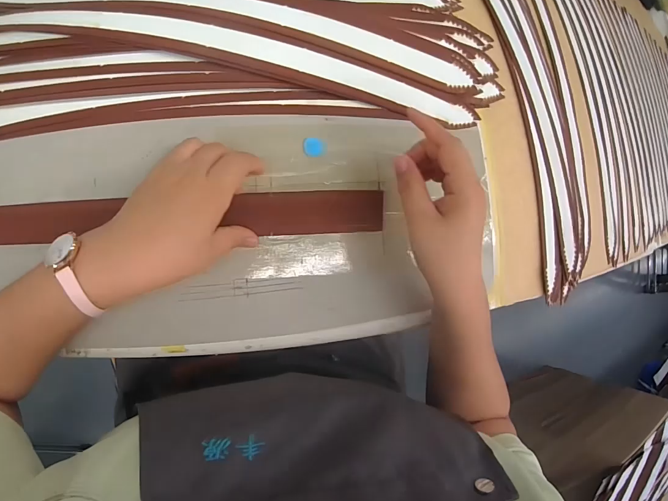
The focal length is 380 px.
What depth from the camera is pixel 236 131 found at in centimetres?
30.2

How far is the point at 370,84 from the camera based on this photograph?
1.030 ft

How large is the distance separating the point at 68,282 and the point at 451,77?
14.60 inches

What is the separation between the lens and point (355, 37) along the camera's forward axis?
29.0cm

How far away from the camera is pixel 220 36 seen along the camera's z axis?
0.830 ft

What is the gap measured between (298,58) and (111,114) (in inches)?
6.46

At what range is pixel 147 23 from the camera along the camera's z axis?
0.756ft

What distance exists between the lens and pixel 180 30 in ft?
0.787

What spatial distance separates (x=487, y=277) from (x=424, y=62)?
23.2cm

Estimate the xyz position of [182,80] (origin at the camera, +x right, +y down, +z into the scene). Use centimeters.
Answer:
(-11.7, -13.8, 26.4)

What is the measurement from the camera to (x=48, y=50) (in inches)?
8.03

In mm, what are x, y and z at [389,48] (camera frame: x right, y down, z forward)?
(58, -176, 303)

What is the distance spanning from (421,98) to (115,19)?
28.3cm

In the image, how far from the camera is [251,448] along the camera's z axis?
20.8 cm

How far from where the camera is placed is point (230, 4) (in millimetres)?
252

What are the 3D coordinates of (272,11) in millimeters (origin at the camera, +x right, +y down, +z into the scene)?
(-41, -197, 264)

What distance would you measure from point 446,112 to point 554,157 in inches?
7.42
